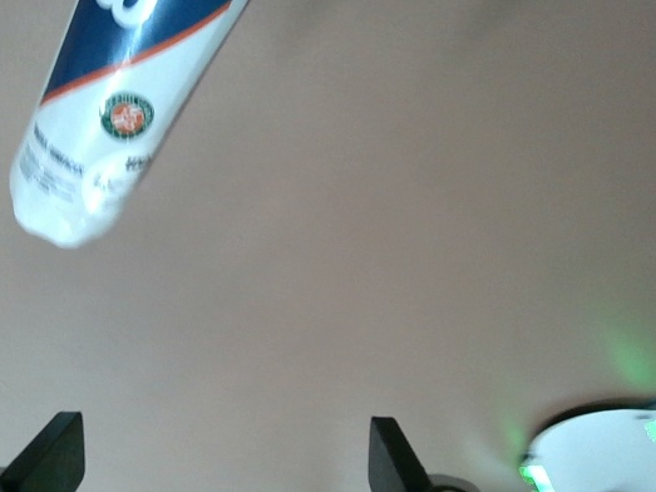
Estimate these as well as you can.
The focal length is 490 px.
Can you see if the can is left of the fingertips? Answer yes or no.
yes

Give the up/down error between the gripper's forward axis and the can, measured in the wrist camera view. Give it in centimetres. No need to be exact.
14 centimetres up

Along the approach axis only, how far from the fingertips to the can, in centimetres? No need to be exact.
10 centimetres

